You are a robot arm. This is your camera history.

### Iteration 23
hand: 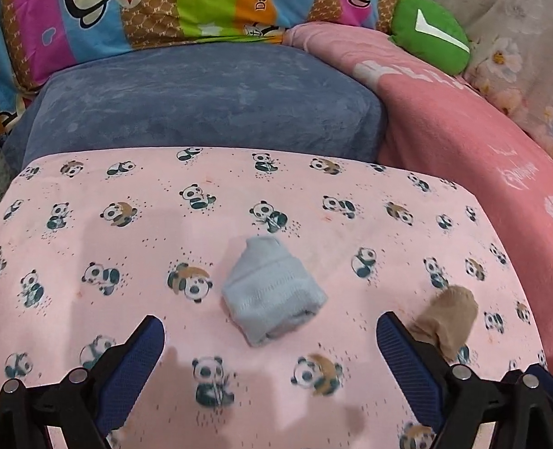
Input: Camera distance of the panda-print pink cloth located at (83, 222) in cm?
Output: about 21.6 cm
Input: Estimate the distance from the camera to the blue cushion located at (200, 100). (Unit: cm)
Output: about 39.0 cm
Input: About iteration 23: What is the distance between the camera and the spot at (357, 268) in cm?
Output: about 23.1 cm
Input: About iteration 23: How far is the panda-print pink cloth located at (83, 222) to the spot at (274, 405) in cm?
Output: about 22.5 cm

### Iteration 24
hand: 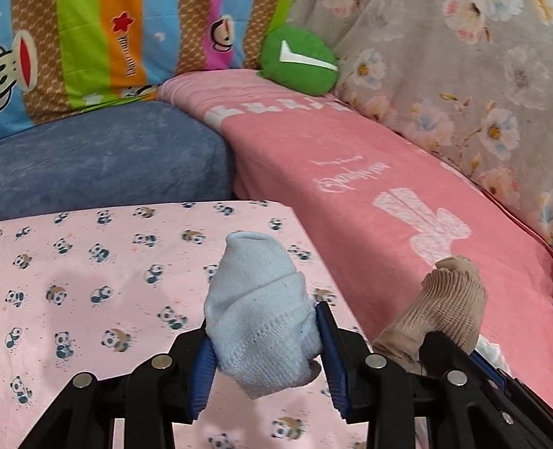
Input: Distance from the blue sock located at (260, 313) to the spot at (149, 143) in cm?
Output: about 66.3 cm
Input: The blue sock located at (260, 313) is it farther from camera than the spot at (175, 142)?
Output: no
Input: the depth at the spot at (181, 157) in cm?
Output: about 63.8 cm
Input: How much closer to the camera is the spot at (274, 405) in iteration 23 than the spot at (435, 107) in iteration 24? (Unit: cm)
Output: 68.9 cm

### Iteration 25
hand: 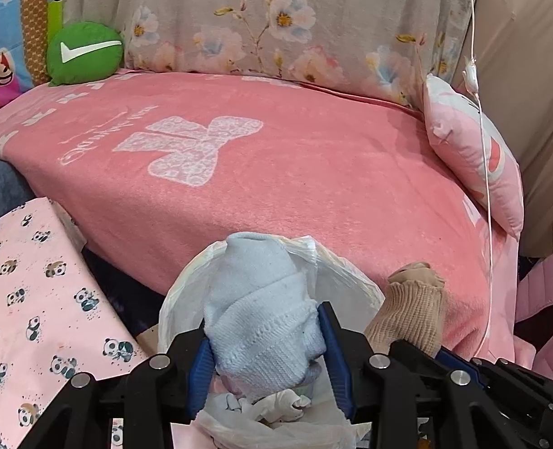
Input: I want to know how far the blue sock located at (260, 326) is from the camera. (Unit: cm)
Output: about 8.7 cm
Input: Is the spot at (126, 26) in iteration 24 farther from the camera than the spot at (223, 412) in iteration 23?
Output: yes
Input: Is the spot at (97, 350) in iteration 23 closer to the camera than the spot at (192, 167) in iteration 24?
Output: yes
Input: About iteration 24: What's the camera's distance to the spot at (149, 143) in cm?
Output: about 62.7 cm
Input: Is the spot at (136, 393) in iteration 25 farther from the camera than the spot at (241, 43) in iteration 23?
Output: no
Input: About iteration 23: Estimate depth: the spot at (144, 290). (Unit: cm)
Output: about 18.8 cm
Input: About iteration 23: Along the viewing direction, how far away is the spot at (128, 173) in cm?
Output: about 26.4 cm
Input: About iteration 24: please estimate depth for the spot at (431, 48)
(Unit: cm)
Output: about 73.4 cm
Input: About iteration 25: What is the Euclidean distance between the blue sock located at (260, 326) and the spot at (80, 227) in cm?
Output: about 56.1 cm
